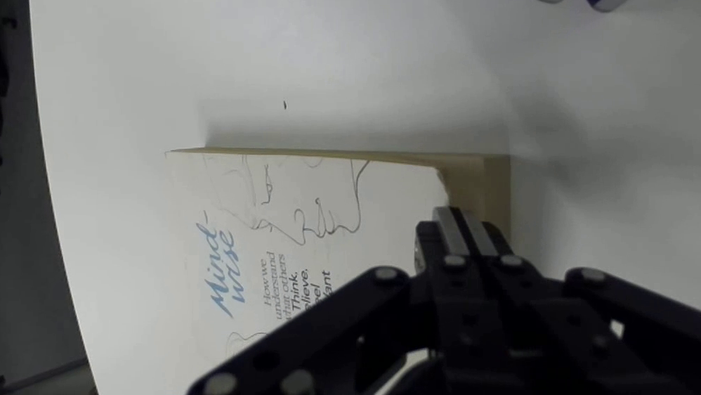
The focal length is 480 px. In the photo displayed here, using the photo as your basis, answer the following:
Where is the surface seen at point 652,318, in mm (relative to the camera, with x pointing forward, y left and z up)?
(102, -64, -26)

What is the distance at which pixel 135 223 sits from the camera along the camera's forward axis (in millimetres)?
451

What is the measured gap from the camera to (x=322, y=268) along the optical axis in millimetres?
248

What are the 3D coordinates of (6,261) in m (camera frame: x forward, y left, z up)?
(4.388, 3.073, -0.566)

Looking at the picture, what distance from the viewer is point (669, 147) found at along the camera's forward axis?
0.503 ft

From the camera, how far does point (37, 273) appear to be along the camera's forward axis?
3.759 metres

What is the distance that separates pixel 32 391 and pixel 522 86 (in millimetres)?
2067

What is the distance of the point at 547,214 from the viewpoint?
0.604 feet

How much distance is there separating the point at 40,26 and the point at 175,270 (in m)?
0.360

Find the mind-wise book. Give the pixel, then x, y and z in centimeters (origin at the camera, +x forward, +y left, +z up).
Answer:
(333, 231), at (23.6, 0.8, -1.7)

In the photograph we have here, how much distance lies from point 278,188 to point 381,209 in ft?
0.232

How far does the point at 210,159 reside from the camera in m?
0.296

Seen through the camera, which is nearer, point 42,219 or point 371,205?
point 371,205

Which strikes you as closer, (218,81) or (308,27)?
(308,27)

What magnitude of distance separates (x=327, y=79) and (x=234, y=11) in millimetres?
93

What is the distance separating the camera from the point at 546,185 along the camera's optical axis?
0.600 ft

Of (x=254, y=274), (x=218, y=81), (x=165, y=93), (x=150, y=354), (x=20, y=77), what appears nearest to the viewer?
(x=254, y=274)

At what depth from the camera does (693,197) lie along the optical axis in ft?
0.496
